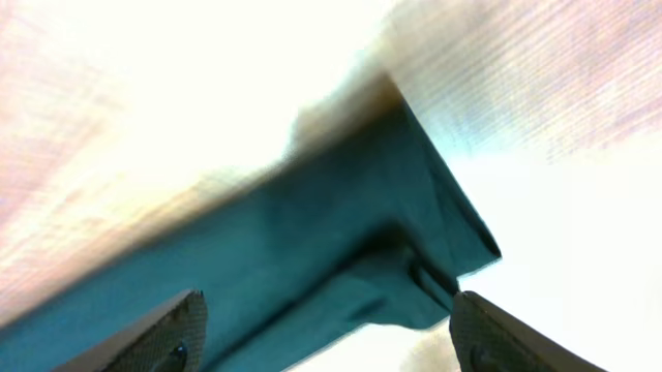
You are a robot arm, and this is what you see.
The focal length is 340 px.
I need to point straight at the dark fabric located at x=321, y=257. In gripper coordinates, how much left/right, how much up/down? left by 0.2 inches, then down by 2.5 inches
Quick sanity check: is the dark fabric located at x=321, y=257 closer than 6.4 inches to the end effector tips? yes
